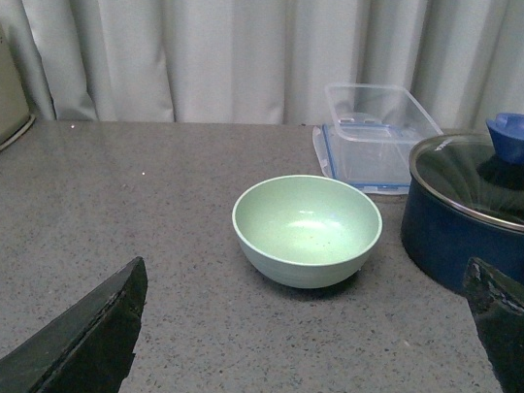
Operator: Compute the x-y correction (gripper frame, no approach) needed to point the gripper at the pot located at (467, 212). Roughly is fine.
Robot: You'd move 0.15 meters right and 0.11 meters down.
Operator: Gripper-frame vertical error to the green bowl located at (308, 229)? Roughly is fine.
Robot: It's 0.18 meters down.
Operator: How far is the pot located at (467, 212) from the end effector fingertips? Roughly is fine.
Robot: The gap is 0.26 meters.
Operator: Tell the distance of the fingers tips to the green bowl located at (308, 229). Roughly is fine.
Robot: That's about 0.32 meters.
